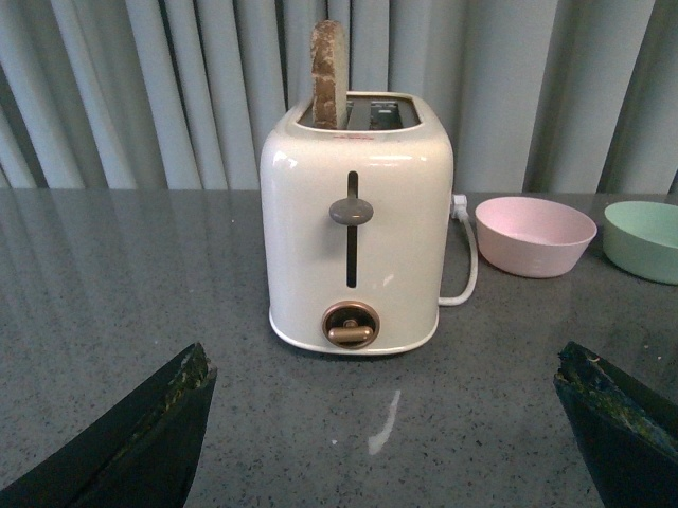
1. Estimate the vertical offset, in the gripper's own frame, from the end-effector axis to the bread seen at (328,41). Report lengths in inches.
Up 2.2 in.
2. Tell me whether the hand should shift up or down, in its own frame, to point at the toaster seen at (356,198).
Down.
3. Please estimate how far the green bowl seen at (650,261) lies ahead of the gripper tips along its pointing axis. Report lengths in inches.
10.4 in.
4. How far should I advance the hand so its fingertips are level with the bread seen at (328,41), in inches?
9.8 in.
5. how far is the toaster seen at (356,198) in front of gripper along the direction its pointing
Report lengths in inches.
5.9 in.
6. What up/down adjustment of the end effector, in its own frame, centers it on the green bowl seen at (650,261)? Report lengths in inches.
Down 5.1 in.
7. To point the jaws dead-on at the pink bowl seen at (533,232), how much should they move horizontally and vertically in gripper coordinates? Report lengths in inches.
Right 8.4 in and down 5.7 in.
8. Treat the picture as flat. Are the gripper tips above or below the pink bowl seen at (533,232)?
Below.
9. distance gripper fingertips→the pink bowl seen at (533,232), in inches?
17.3 in.
